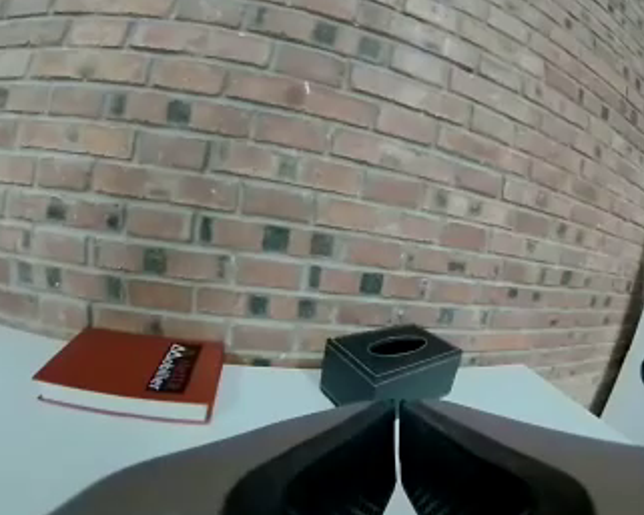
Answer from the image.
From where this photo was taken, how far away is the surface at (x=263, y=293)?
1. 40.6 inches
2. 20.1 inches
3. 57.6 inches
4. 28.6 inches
2

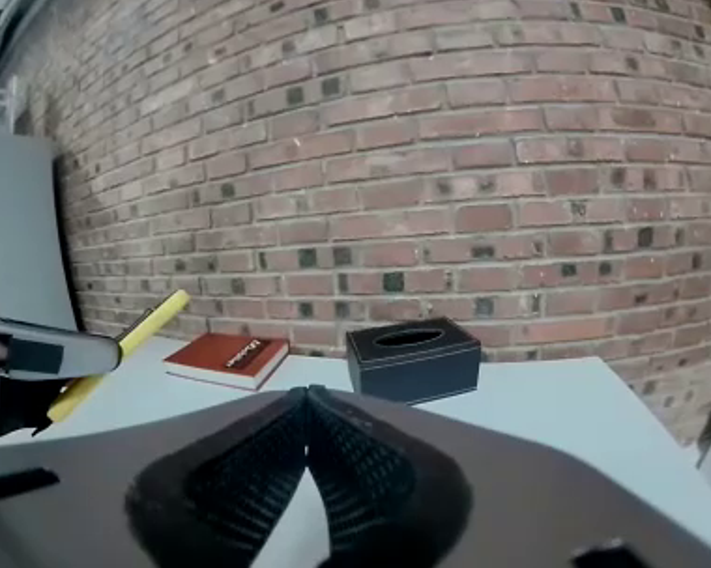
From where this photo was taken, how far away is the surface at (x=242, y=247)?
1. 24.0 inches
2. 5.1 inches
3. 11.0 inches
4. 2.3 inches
1

